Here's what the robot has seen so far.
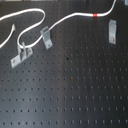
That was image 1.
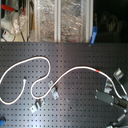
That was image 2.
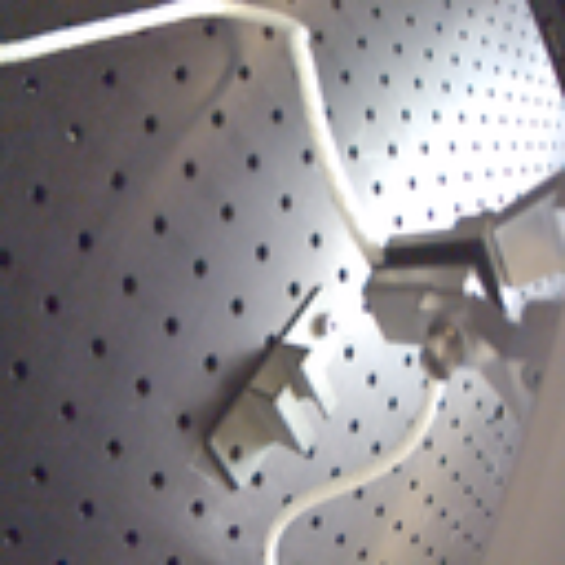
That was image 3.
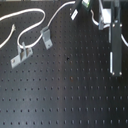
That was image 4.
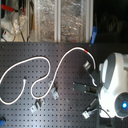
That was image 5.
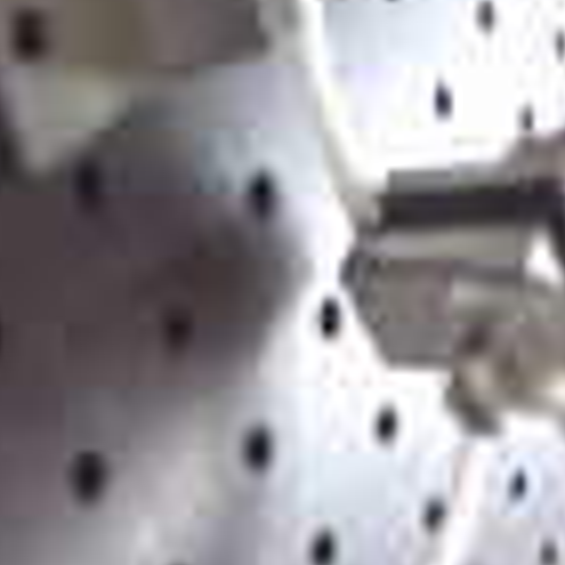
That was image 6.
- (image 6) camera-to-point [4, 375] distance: 0.121 m
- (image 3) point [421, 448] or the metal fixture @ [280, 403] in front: The metal fixture @ [280, 403]
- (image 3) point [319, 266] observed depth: 0.256 m
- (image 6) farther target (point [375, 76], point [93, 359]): Point [375, 76]
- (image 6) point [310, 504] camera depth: 0.163 m
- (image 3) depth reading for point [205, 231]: 0.216 m
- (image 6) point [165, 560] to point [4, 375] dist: 0.039 m
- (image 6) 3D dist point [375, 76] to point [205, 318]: 0.055 m
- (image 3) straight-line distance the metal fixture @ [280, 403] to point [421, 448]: 0.153 m
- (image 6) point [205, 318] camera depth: 0.145 m
